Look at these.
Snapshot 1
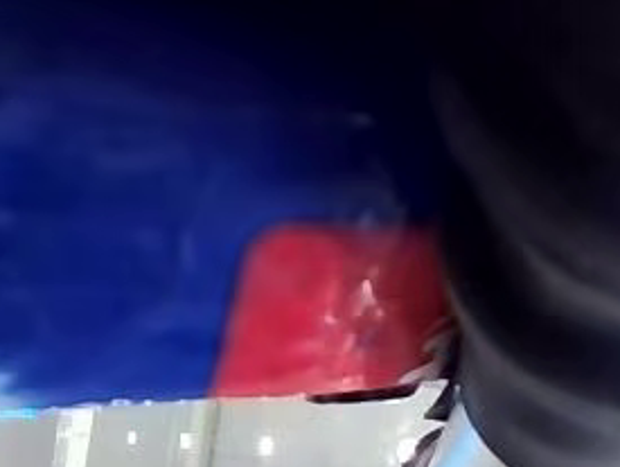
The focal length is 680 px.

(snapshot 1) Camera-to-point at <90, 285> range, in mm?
56 millimeters.

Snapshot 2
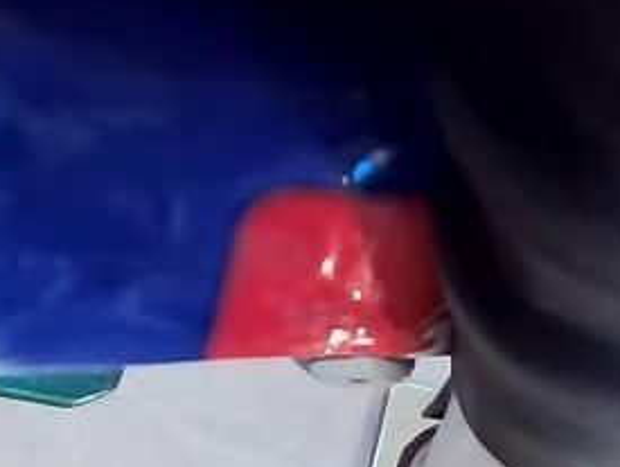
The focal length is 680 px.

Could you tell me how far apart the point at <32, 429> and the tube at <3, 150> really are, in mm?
385 millimeters.

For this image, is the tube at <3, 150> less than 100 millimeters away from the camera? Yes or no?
Yes.

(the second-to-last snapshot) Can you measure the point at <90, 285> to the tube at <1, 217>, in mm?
7 millimeters.

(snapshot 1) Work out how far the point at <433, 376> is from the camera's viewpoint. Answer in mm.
69 millimeters.

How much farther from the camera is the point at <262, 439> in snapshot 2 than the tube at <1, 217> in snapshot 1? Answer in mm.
367 millimeters.

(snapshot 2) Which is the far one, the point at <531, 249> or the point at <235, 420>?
The point at <235, 420>.

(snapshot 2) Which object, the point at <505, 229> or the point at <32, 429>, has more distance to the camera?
The point at <32, 429>.

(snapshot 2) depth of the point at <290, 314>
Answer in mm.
65 millimeters.

